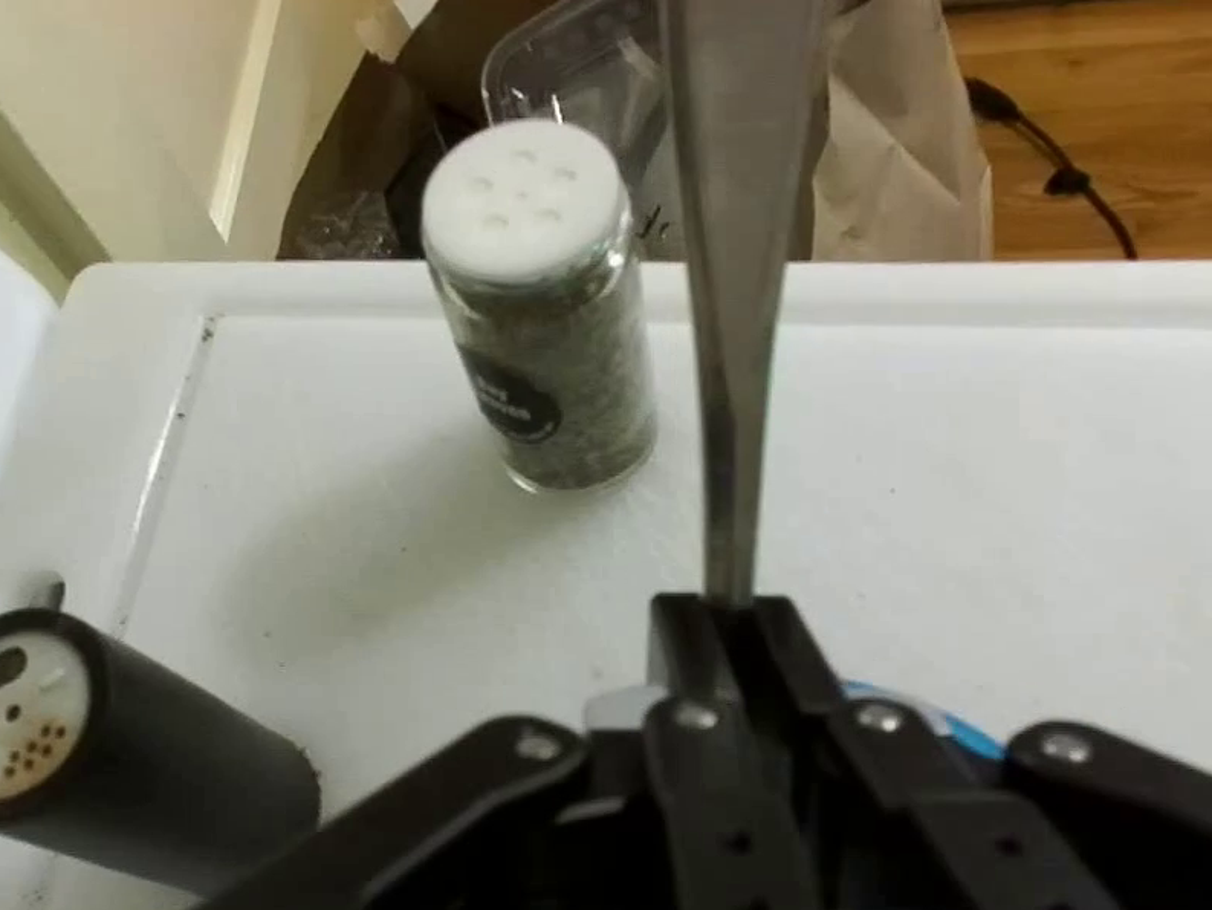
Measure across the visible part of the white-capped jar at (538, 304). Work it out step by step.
Physical size ≈ 4.2 cm
Edges: (445, 316), (641, 292)
Apparent size = √((641 − 445)² + (316 − 292)²) = 197 px
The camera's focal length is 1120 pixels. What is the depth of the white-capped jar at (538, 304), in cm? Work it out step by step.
Depth = focal length × physical size ÷ apparent size = 1120 × 4.2 ÷ 197 = 23.9 cm
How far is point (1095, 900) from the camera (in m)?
0.09
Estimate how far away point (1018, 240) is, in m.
1.41
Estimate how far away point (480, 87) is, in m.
0.56
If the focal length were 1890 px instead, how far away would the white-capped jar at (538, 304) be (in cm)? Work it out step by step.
Depth = focal length × physical size ÷ apparent size = 1890 × 4.2 ÷ 197 = 40.3 cm
